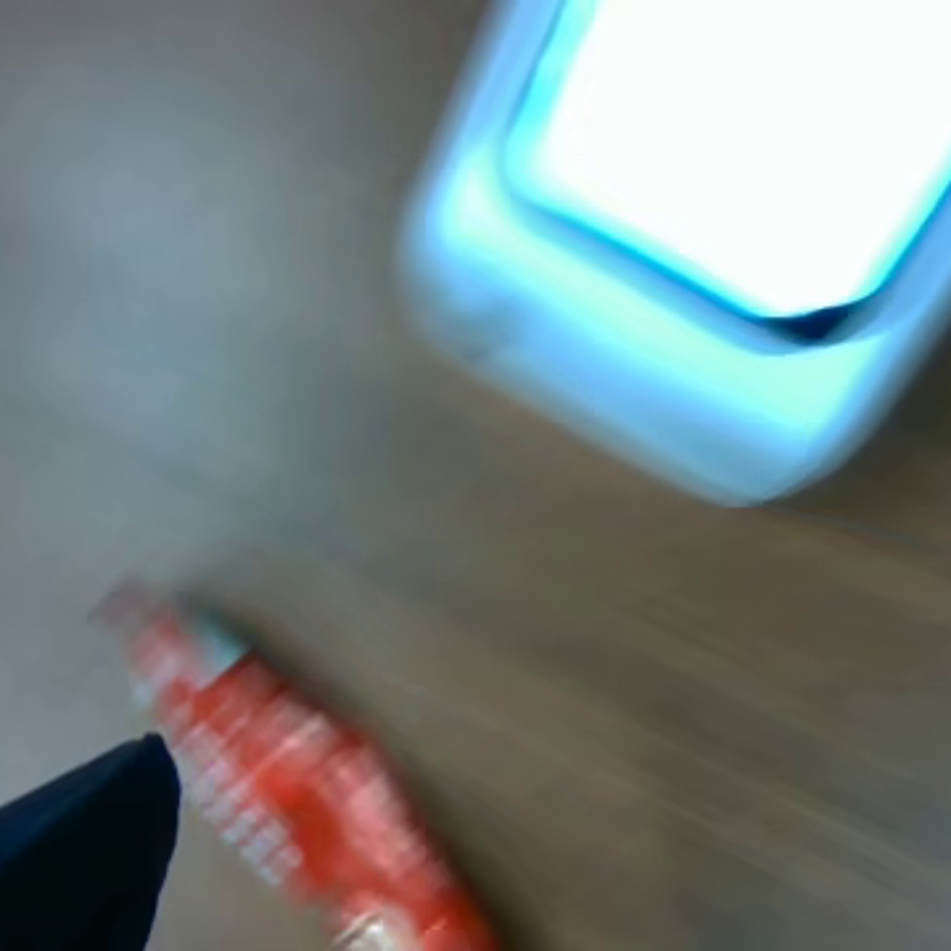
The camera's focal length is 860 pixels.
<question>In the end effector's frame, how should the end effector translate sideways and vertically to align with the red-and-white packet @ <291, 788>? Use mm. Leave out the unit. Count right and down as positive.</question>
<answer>[-75, 91]</answer>
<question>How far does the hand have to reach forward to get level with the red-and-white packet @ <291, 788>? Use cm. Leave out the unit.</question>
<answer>9.0</answer>
